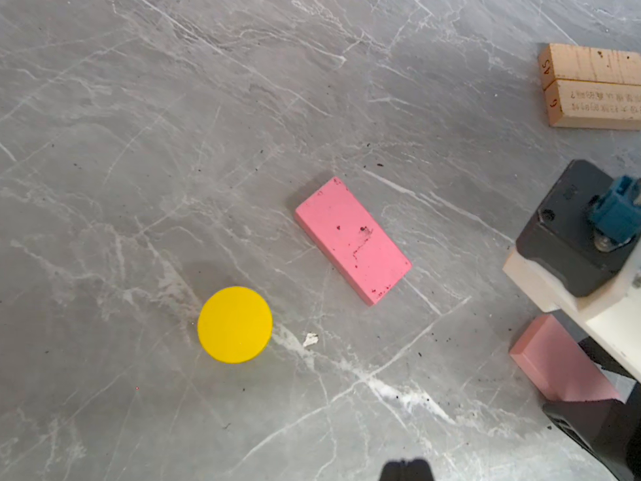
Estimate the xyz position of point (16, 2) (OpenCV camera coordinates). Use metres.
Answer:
(-0.148, -0.112, 0.255)

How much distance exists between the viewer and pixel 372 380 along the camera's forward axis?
22.7 centimetres

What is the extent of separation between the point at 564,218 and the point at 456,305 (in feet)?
0.381

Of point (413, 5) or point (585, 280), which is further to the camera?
point (413, 5)

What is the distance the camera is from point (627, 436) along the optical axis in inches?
5.57

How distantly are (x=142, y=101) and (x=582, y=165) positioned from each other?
21.4 cm

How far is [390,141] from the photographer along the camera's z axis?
256mm

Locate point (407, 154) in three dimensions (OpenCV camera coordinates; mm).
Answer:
(52, -47, 255)

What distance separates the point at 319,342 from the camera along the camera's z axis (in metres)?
0.229

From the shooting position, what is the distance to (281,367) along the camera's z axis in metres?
0.225

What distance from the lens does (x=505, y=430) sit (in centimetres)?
22.5

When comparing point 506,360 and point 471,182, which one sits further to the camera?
point 471,182

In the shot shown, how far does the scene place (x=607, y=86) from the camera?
0.859ft

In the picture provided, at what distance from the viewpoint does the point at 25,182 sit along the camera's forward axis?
23.5 cm

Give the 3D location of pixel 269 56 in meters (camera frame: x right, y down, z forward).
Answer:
(-0.026, -0.098, 0.261)

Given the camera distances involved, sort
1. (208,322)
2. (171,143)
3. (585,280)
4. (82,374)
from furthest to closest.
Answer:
(171,143) → (82,374) → (208,322) → (585,280)

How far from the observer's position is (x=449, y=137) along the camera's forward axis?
259 millimetres

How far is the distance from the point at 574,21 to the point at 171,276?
1.011 feet

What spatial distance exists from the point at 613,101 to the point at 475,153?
105 mm

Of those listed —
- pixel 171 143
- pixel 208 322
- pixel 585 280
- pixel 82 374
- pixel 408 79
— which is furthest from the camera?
pixel 408 79

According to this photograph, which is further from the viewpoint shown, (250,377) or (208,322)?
(250,377)

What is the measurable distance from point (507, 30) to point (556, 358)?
0.672ft

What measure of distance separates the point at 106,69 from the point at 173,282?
0.360 feet
